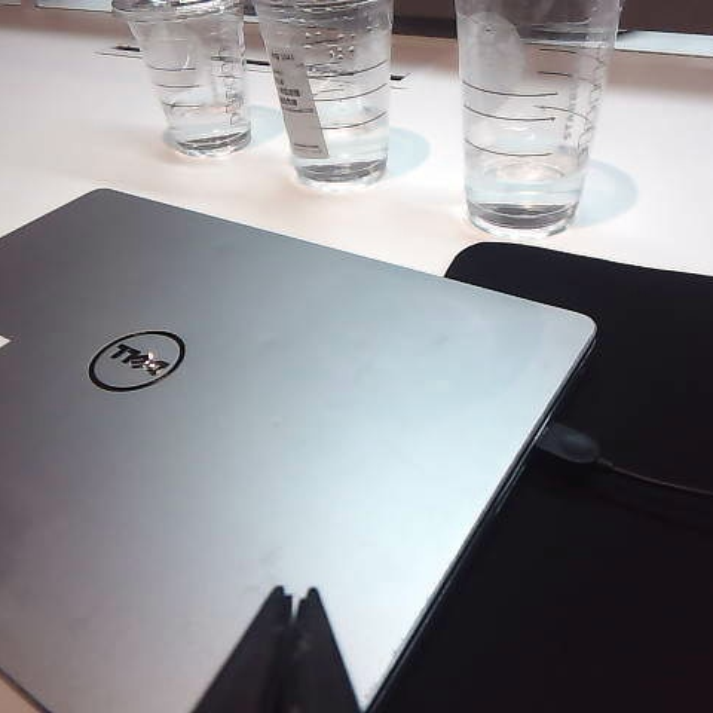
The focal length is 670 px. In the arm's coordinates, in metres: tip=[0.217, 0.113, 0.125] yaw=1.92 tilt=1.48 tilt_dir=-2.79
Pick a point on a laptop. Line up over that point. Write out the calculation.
Laptop: at (161, 415)
Spot straight below the gripper: below the picture
Error right in the picture ≈ -0.075 m
Error up in the picture ≈ 0.139 m
Picture right, in the arm's axes = (cos(yaw), sin(yaw)) = (cos(1.92), sin(1.92)) = (-0.342, 0.940)
Picture up, in the arm's axes = (-sin(yaw), cos(yaw)) = (-0.940, -0.342)
Move = error right × picture right + error up × picture up = -0.075 × (-0.342, 0.940) + 0.139 × (-0.940, -0.342) = (-0.105, -0.118) m
Goal = tip + move = (0.217, 0.113) + (-0.105, -0.118) = (0.112, -0.005) m
Distance to move = √((-0.105)² + (-0.118)²) = 0.158 m
Lined up before moving (within 0.02 m)? 0.158 ≥ 0.02, so no
